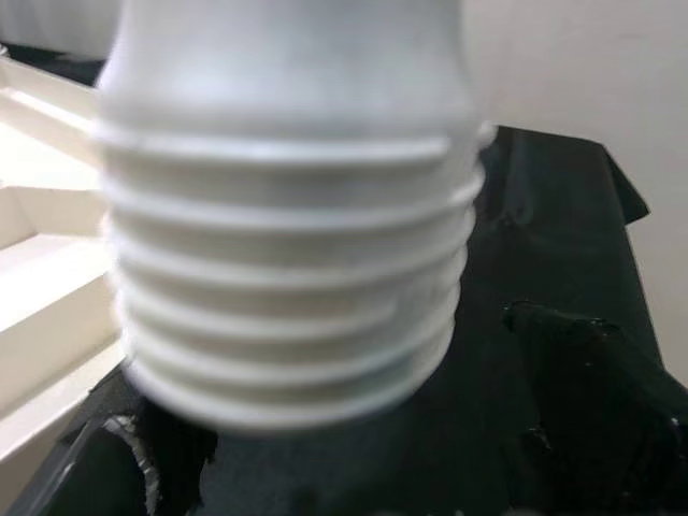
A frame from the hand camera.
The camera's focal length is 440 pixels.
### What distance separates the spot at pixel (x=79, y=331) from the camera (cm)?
Estimated at 15.7 cm.

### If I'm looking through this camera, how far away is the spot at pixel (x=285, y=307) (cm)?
About 5.8 cm.

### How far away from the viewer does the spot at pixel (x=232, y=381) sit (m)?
I'd estimate 0.063 m.

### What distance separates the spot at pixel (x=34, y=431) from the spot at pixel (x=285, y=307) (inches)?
Somewhere around 4.6 in.

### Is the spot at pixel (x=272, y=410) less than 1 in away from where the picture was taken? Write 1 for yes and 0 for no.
0

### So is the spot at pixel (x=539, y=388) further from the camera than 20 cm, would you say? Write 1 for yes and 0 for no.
0

